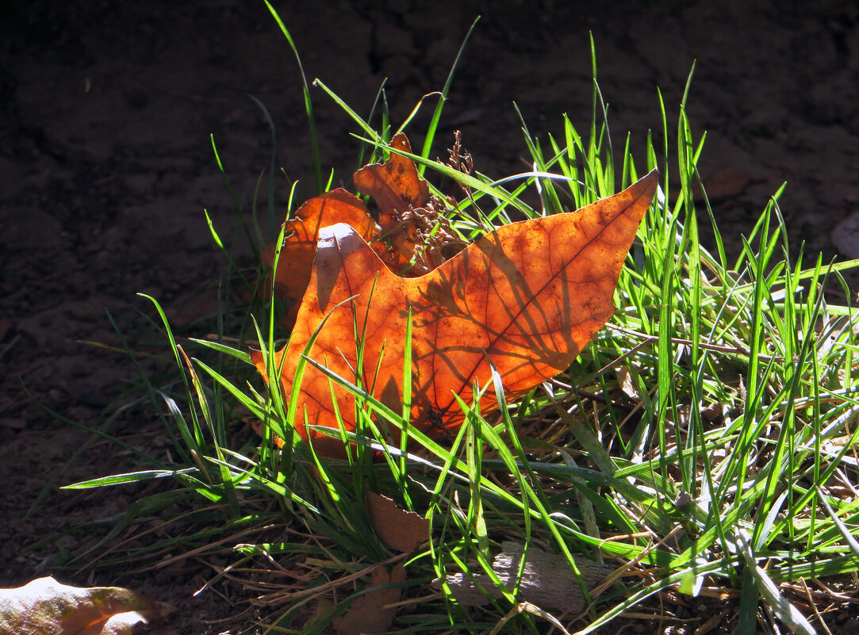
In camera coordinates, the withered brown leaf fragment at (459, 314) has a depth of 333 millimetres.
